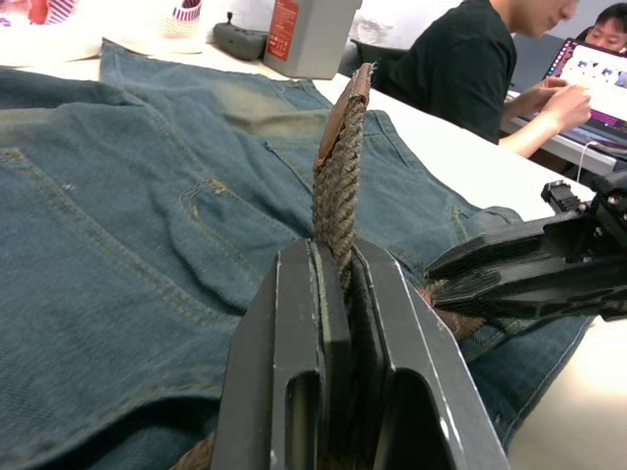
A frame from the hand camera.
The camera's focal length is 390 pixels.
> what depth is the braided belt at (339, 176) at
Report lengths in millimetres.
around 92 mm
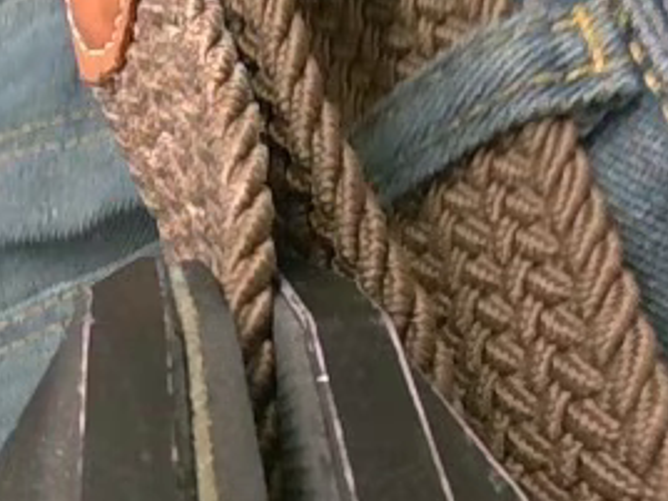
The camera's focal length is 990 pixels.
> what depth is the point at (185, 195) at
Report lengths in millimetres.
around 97 mm
